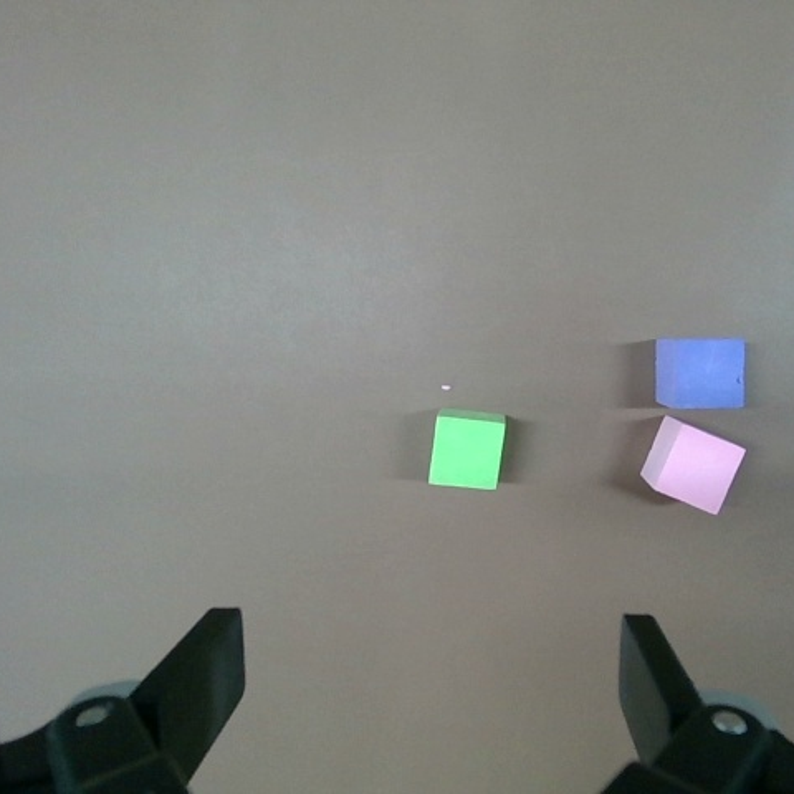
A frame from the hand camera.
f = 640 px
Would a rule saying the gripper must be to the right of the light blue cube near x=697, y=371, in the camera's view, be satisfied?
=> No.
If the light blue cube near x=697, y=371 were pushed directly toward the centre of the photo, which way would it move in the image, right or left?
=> Left.
